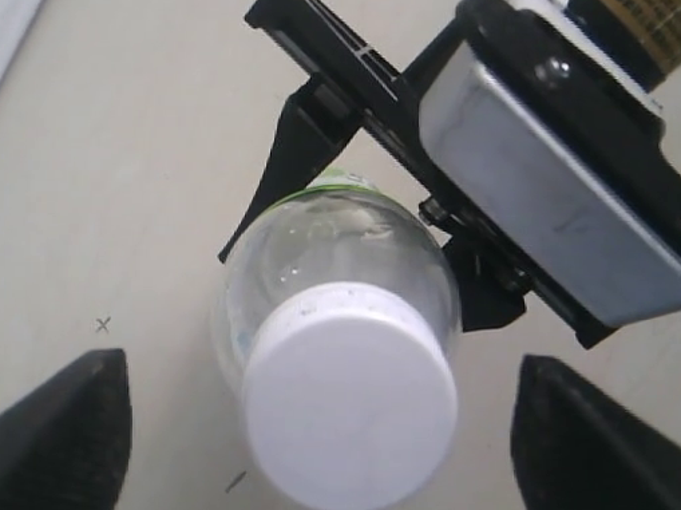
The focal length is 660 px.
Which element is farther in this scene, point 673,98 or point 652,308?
point 673,98

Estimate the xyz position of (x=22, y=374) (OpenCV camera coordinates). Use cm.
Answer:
(-15.6, 5.8, 32.5)

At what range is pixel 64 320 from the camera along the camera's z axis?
1.067 feet

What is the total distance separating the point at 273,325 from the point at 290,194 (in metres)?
0.10

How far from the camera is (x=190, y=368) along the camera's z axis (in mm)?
329

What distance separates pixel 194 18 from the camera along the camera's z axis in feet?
1.07

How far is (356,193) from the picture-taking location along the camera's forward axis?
168 mm

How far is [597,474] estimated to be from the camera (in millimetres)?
93

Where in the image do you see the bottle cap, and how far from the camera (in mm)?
[351, 396], 107 mm

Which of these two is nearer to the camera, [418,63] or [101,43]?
[418,63]

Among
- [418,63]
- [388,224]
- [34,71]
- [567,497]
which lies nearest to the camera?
[567,497]

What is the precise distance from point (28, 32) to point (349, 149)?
0.558 feet

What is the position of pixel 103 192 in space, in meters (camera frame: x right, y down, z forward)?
(-0.118, -0.031, 0.325)

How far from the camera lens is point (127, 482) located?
0.33m

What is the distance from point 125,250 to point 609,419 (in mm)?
274

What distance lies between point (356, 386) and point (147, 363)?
244 millimetres

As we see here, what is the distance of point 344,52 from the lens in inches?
7.64

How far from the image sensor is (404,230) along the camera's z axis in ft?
0.51
